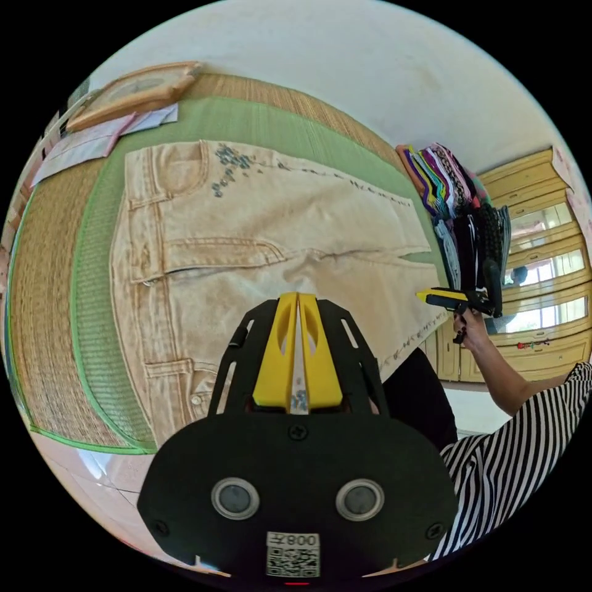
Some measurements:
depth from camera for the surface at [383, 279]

approx. 389 mm

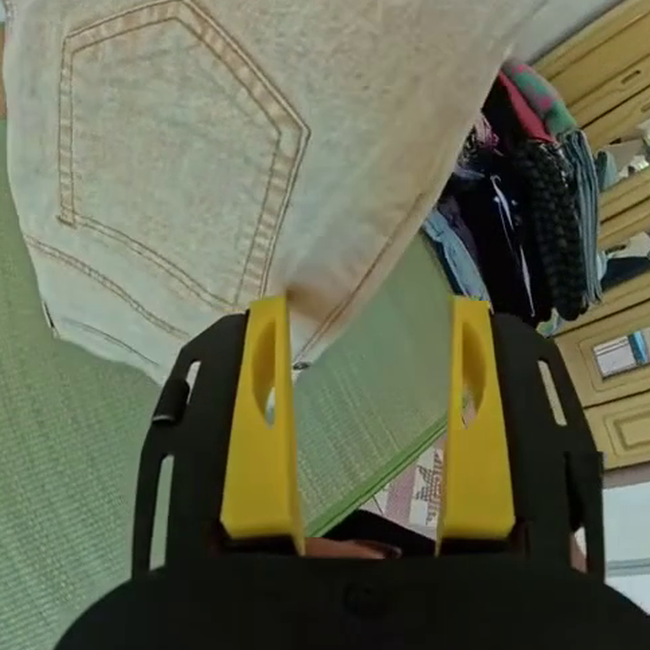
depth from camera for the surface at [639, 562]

approx. 1497 mm

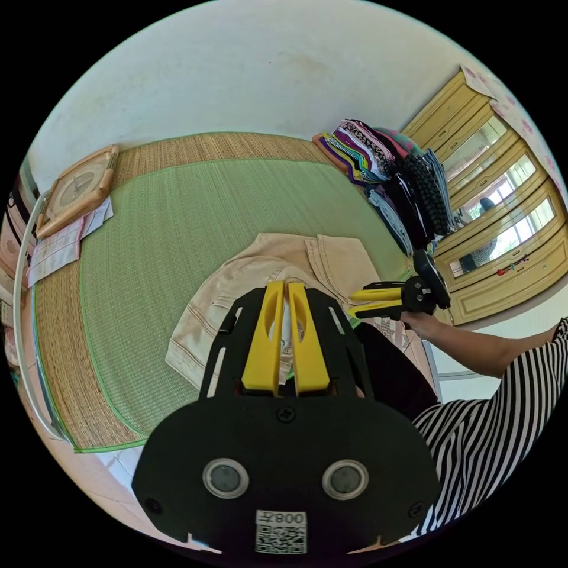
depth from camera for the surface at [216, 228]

approx. 418 mm

